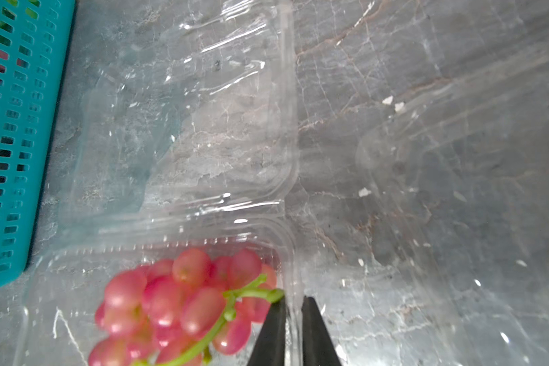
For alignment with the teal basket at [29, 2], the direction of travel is left.
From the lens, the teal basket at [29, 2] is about twenty centimetres away.
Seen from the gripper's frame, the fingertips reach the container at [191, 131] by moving eight centimetres left, four centimetres up and eleven centimetres forward.
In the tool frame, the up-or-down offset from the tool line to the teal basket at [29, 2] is thirteen centimetres up.
